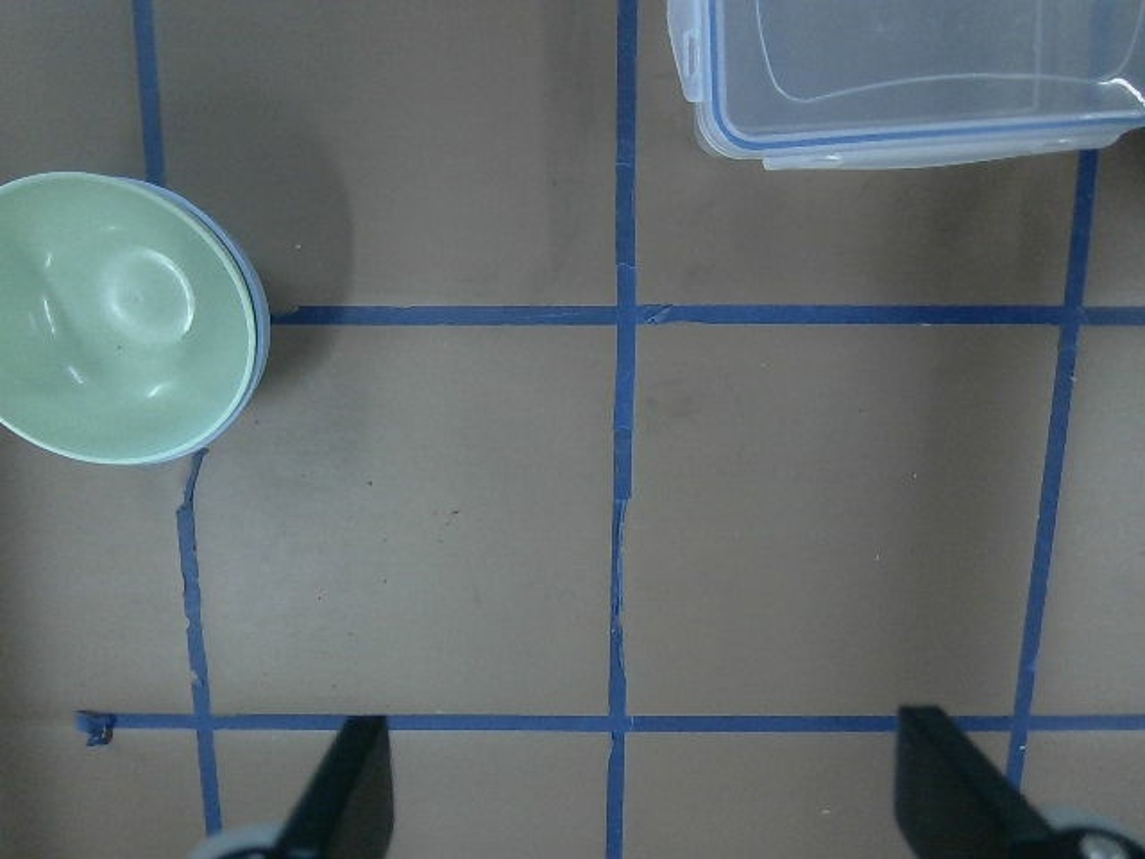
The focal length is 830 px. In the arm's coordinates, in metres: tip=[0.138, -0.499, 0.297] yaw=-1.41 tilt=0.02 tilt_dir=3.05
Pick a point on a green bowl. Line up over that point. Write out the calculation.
Green bowl: pixel (129, 344)
Spot straight below the gripper: (602, 459)
Error right in the image: about -0.250 m
Error up in the image: about 0.071 m
Image right, in the arm's axes = (cos(yaw), sin(yaw)) = (cos(-1.41), sin(-1.41)) = (0.160, -0.987)
Image up, in the arm's axes = (-sin(yaw), cos(yaw)) = (0.987, 0.160)
Move = error right * image right + error up * image up = -0.250 * (0.160, -0.987) + 0.071 * (0.987, 0.160) = (0.030, 0.258) m
New position = tip + move = (0.138, -0.499) + (0.030, 0.258) = (0.168, -0.241) m
Distance to move = sqrt(0.030^2 + 0.258^2) = 0.260 m
Lined up before the move (within 0.02 m)? 0.260 >= 0.02, so no
